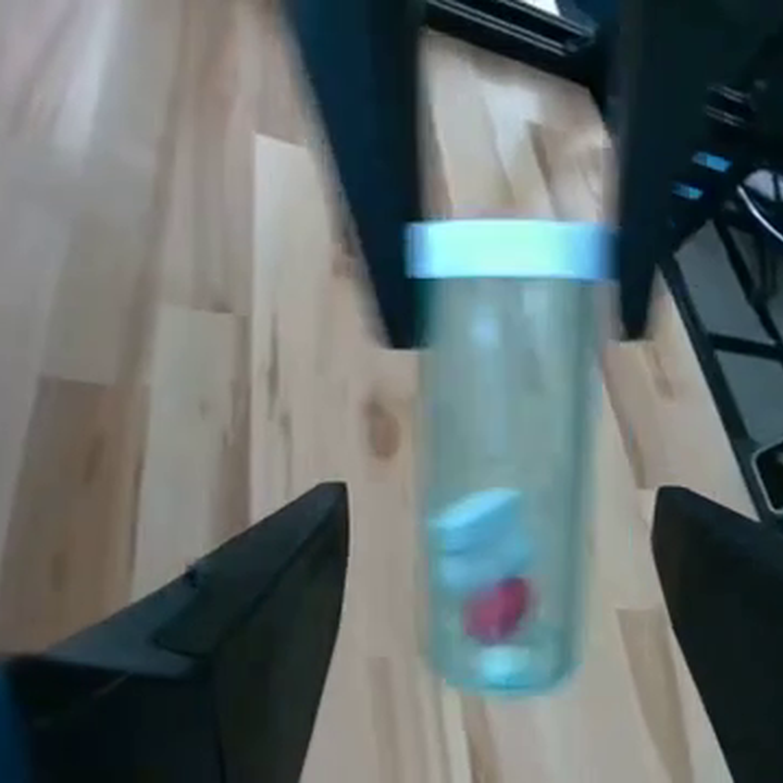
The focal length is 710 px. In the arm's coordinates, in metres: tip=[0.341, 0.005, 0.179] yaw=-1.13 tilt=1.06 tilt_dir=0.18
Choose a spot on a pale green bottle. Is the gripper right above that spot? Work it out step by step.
Pale green bottle: at (507, 470)
Spot straight below the gripper: (515, 520)
Offset right in the image ≈ -0.009 m
Offset up in the image ≈ -0.002 m
Image right, in the arm's axes = (cos(yaw), sin(yaw)) = (cos(-1.13), sin(-1.13)) = (0.427, -0.904)
Image up, in the arm's axes = (-sin(yaw), cos(yaw)) = (0.904, 0.427)
Move = offset right × image right + offset up × image up = -0.009 × (0.427, -0.904) + (-0.002) × (0.904, 0.427) = (-0.006, 0.007) m
New position = tip + move = (0.341, 0.005) + (-0.006, 0.007) = (0.335, 0.012) m
Distance to move = √((-0.006)² + 0.007²) = 0.009 m
Lined up (within 0.02 m)? 0.009 < 0.02, so yes
